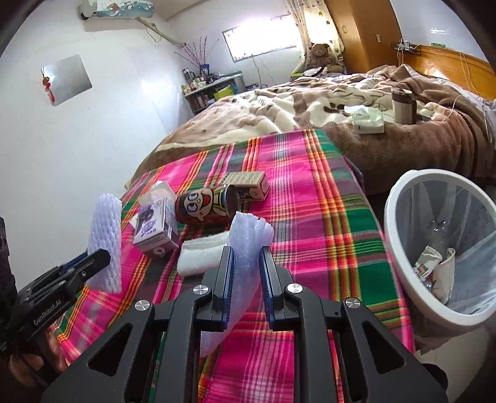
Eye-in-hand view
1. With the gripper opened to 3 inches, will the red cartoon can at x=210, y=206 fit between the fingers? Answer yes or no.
yes
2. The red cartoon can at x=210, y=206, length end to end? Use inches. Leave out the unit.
3.6
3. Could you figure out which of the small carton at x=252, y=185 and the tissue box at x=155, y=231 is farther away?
small carton
